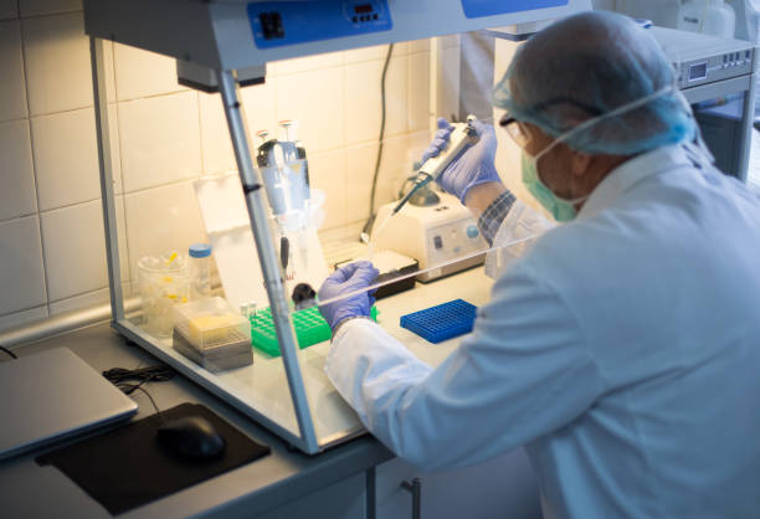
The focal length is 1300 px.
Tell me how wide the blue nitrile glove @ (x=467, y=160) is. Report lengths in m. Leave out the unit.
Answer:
0.12
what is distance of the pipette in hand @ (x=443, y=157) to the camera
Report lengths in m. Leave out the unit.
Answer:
2.18
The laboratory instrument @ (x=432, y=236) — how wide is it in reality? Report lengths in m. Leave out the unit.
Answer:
0.19
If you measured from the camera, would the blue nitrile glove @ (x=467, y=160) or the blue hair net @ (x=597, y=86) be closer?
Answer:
blue hair net
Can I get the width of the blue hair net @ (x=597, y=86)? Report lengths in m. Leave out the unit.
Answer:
0.24
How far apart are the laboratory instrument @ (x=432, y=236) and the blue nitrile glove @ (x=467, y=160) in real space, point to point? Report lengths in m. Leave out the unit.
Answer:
0.14
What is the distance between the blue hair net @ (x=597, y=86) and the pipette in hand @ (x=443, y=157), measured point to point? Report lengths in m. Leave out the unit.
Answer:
0.54
